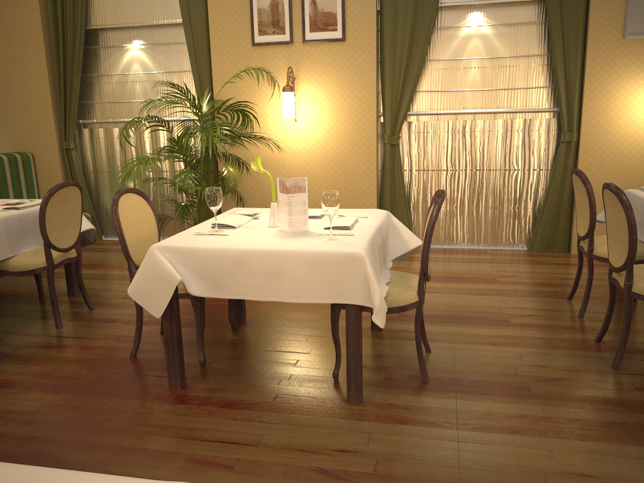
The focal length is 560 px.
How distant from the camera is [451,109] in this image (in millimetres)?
5415

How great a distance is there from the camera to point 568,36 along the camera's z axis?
4884mm

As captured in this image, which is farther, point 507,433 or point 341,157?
point 341,157

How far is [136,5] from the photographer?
5.74 metres

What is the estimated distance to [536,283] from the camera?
4.38 m

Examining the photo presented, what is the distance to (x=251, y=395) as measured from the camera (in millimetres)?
2738

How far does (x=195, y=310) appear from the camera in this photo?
299cm

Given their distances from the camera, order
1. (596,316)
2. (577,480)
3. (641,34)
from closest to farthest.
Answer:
(577,480)
(596,316)
(641,34)

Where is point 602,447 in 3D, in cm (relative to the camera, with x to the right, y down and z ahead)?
(113, 83, 224)

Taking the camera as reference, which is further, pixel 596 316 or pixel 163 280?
pixel 596 316

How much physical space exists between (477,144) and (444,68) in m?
0.80

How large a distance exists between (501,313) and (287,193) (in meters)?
1.84

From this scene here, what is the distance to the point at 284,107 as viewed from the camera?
5204 millimetres

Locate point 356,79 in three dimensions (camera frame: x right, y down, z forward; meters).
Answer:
(0.33, -1.54, 5.32)

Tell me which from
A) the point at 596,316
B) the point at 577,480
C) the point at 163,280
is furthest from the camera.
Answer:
the point at 596,316

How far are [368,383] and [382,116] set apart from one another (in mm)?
3397

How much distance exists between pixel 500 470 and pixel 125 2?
222 inches

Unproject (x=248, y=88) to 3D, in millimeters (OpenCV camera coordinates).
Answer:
(-730, -1519, 5555)

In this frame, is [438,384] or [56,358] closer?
[438,384]

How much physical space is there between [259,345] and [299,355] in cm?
29

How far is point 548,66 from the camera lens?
16.9 feet

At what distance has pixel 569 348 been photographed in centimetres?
319

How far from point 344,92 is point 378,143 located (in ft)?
1.98
